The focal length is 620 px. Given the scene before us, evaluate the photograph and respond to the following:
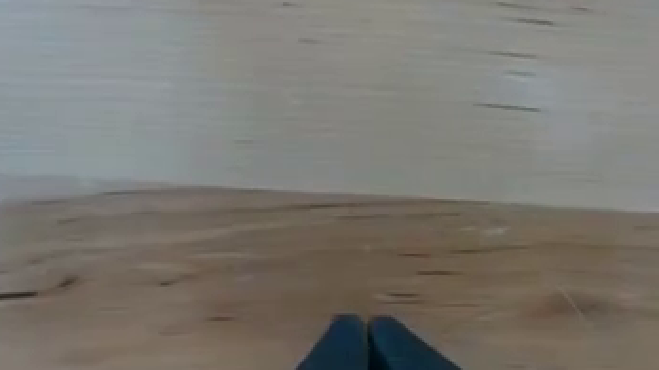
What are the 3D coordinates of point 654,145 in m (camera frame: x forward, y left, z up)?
(0.089, -0.046, 0.006)

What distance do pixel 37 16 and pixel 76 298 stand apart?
42 millimetres

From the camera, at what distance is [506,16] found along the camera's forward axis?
0.085 m

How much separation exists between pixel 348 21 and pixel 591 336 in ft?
0.200

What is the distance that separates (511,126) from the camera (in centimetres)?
8.8

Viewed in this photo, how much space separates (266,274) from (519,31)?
5.0 centimetres

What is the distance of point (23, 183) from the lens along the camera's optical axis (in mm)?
89

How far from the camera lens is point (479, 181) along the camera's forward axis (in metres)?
0.090

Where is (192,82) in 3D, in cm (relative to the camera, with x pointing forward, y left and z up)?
(8.7, 1.9, 1.4)

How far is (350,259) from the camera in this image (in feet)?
0.305

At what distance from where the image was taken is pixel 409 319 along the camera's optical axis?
9.5cm

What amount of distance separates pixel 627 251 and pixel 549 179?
17 mm

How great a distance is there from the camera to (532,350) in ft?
0.316

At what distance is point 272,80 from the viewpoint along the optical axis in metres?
0.087

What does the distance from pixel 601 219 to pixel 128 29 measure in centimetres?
7.3

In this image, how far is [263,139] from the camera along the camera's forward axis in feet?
0.292

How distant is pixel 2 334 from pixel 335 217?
2.21 inches

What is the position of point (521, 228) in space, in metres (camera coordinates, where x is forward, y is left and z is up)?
(0.092, -0.028, -0.007)
